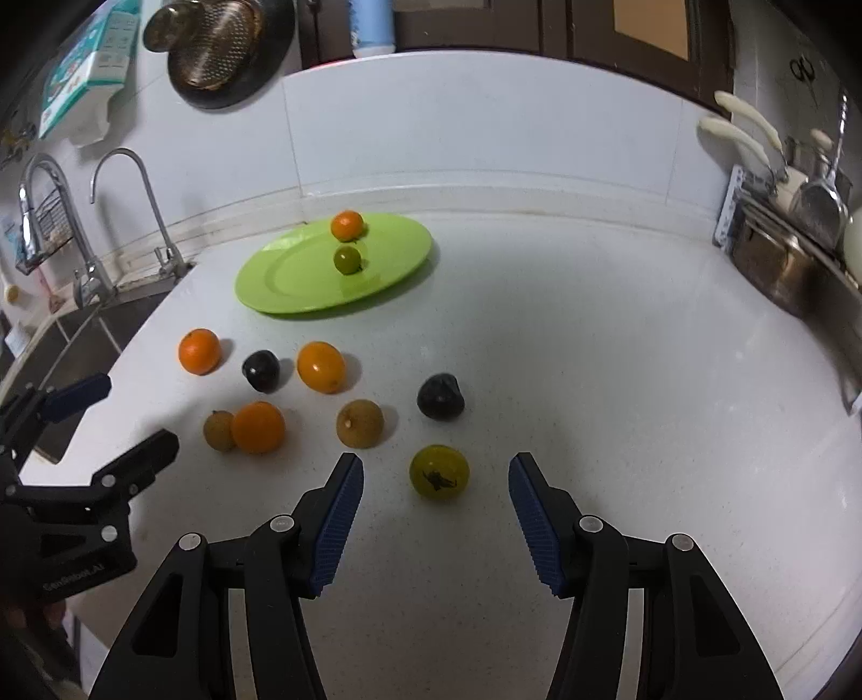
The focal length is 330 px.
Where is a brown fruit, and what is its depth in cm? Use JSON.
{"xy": [360, 419], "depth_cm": 17.4}
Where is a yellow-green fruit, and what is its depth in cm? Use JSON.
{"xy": [438, 467], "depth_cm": 15.1}
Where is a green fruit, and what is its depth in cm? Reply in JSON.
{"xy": [348, 261], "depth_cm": 30.4}
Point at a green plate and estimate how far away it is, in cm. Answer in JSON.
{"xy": [291, 275], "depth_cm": 32.7}
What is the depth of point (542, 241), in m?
0.369
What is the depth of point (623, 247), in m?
0.368
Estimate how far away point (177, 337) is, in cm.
27.7
